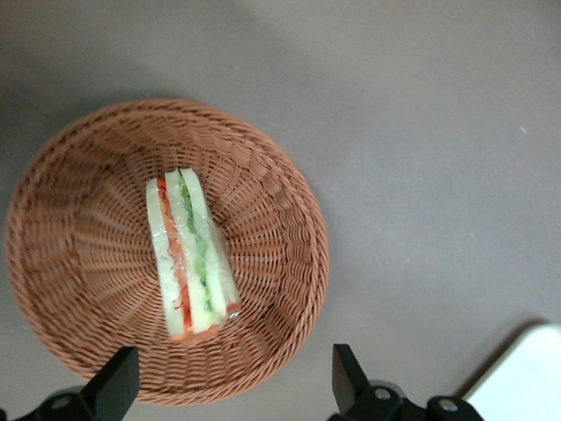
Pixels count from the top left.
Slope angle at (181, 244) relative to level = 44°
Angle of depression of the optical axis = 79°
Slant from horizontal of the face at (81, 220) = 2°
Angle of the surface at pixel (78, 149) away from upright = 24°
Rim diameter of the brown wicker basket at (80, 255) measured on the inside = 271 millimeters
